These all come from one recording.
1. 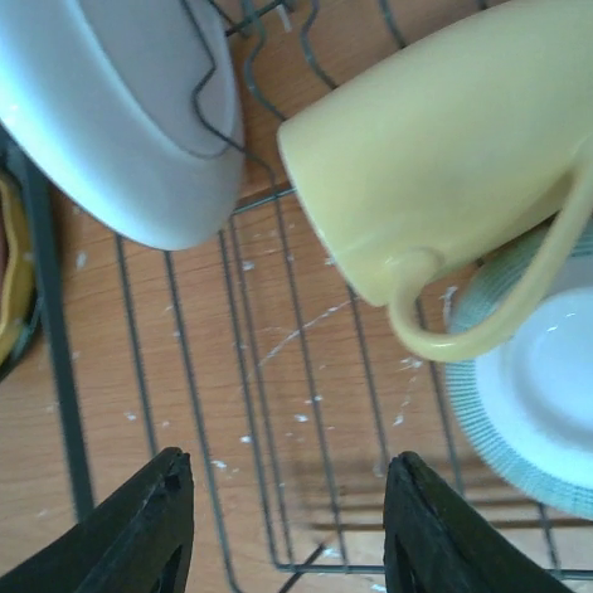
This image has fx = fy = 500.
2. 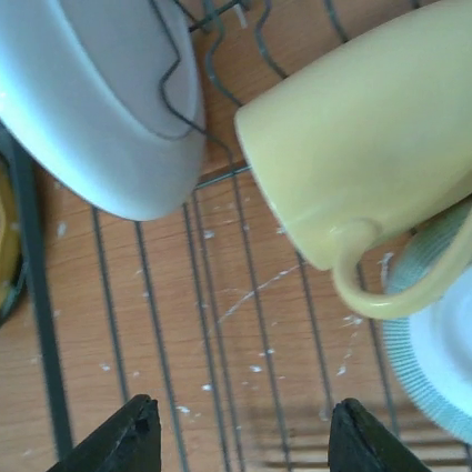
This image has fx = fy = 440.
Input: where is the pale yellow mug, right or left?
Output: Right
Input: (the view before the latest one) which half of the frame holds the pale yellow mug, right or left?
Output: Right
